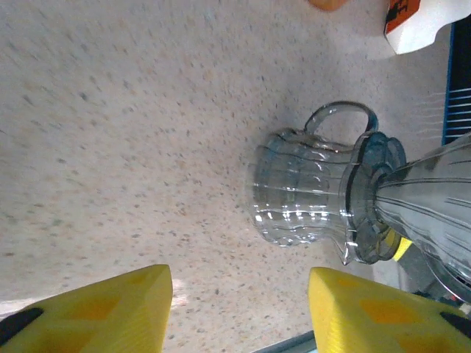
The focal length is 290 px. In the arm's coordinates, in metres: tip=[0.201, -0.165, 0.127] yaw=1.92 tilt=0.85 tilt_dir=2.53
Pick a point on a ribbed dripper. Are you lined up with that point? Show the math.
Ribbed dripper: at (430, 199)
Going straight down, the gripper lands at: (111, 225)
Offset right in the image ≈ 0.111 m
Offset up in the image ≈ 0.020 m
Image right, in the arm's axes = (cos(yaw), sin(yaw)) = (cos(1.92), sin(1.92)) = (-0.342, 0.940)
Image up, in the arm's axes = (-sin(yaw), cos(yaw)) = (-0.940, -0.342)
Move = offset right × image right + offset up × image up = 0.111 × (-0.342, 0.940) + 0.020 × (-0.940, -0.342) = (-0.057, 0.098) m
Goal = tip + move = (0.201, -0.165) + (-0.057, 0.098) = (0.144, -0.067) m
Distance to move = √((-0.057)² + 0.098²) = 0.113 m
Lined up (within 0.02 m)? 0.113 ≥ 0.02, so no
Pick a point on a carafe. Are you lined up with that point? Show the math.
Carafe: at (309, 191)
Going straight down, the gripper lands at: (111, 225)
Offset right in the image ≈ 0.116 m
Offset up in the image ≈ 0.021 m
Image right, in the arm's axes = (cos(yaw), sin(yaw)) = (cos(1.92), sin(1.92)) = (-0.342, 0.940)
Image up, in the arm's axes = (-sin(yaw), cos(yaw)) = (-0.940, -0.342)
Move = offset right × image right + offset up × image up = 0.116 × (-0.342, 0.940) + 0.021 × (-0.940, -0.342) = (-0.059, 0.102) m
Goal = tip + move = (0.201, -0.165) + (-0.059, 0.102) = (0.142, -0.063) m
Distance to move = √((-0.059)² + 0.102²) = 0.118 m
Lined up (within 0.02 m)? 0.118 ≥ 0.02, so no
